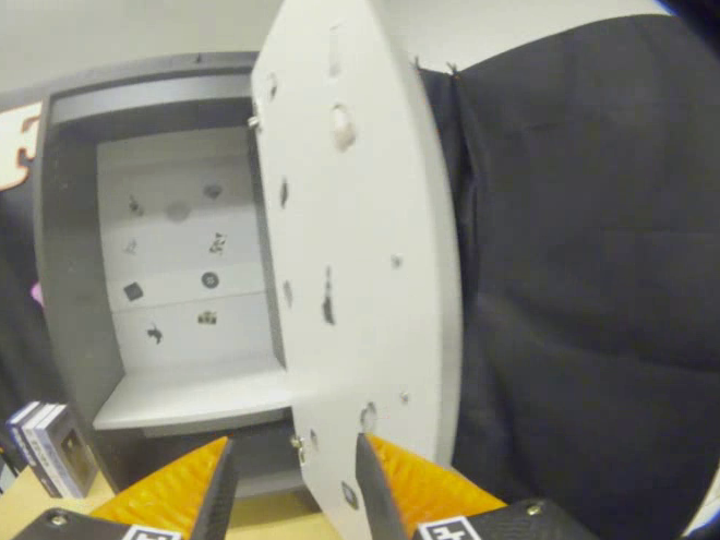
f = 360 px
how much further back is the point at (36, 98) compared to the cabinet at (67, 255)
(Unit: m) Estimated 0.193 m.
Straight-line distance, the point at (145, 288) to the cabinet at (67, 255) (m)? Looks like 0.248 m.
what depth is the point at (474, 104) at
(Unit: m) The depth is 1.147 m.
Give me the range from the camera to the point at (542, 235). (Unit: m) I'd estimate 1.012 m.
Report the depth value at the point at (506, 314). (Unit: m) The point at (506, 314) sits about 1.161 m away.
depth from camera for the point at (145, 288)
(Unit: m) About 0.663 m from the camera.
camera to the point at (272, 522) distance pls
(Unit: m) It's 0.506 m away.
